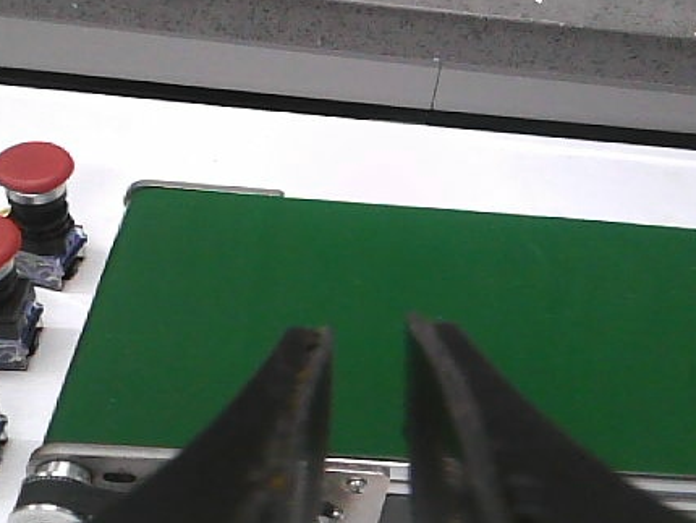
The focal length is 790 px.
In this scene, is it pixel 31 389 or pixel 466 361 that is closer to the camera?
pixel 466 361

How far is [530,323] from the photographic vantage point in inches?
14.40

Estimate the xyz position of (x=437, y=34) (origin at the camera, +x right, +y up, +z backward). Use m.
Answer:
(0.063, 0.159, -0.544)

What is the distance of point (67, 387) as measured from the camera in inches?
12.62

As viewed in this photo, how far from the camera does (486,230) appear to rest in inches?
16.14

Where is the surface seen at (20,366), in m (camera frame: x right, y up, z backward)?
(-0.162, -0.051, -0.406)

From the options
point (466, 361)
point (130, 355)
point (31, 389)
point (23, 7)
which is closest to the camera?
point (466, 361)

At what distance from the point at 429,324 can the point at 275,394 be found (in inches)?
1.18

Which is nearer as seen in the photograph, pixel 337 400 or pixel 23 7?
pixel 337 400

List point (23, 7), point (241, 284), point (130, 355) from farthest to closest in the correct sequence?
1. point (23, 7)
2. point (241, 284)
3. point (130, 355)

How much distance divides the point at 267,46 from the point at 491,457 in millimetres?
515

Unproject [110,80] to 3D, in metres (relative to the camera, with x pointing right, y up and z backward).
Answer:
(-0.177, 0.136, -0.590)

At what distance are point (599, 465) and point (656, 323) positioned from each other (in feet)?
1.04

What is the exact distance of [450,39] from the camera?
54.6 centimetres

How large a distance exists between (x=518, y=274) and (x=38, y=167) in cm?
24.6

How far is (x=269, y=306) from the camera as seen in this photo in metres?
0.36

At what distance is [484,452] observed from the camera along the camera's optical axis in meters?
0.08

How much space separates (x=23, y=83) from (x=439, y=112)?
1.023 feet

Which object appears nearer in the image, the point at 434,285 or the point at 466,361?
the point at 466,361

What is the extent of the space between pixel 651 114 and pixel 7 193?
0.45m

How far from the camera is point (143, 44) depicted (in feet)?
1.85

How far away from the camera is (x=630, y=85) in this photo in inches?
22.51

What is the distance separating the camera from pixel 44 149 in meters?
0.41
